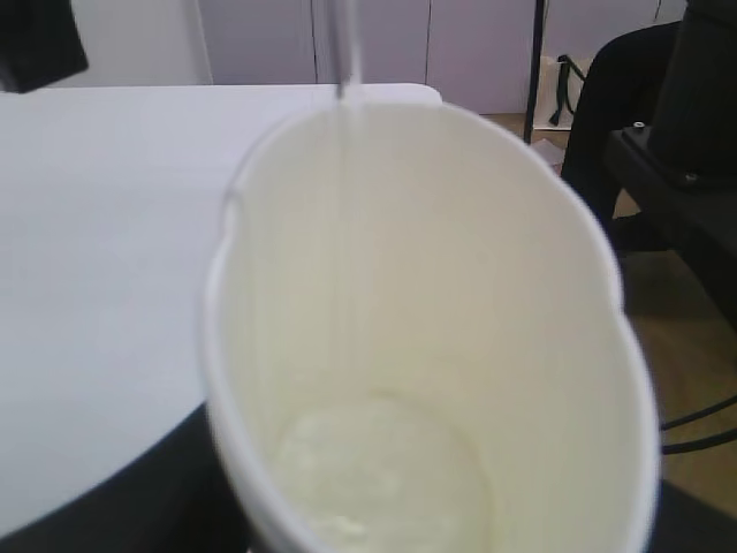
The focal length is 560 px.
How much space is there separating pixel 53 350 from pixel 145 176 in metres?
0.165

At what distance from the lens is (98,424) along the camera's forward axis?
0.781ft

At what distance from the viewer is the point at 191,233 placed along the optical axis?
13.64 inches

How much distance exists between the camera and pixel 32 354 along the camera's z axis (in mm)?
269

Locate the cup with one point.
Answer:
[426,334]

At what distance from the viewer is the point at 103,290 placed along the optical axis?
305 millimetres

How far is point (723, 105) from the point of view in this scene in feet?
0.990

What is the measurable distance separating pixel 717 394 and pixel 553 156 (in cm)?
96.1

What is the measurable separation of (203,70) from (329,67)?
42.6 cm

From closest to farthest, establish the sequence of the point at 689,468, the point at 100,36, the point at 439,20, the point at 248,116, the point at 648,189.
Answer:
the point at 648,189, the point at 248,116, the point at 689,468, the point at 100,36, the point at 439,20

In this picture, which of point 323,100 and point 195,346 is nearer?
point 195,346

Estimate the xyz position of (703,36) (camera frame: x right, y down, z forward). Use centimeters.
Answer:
(17.4, -11.5, 29.8)

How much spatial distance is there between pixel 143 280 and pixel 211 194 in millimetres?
92

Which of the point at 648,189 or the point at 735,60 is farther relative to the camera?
the point at 648,189

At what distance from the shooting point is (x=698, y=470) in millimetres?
999

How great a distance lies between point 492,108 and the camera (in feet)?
7.010

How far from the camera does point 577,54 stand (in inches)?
79.76

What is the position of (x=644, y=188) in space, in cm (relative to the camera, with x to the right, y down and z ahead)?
(16.5, -4.2, 34.2)
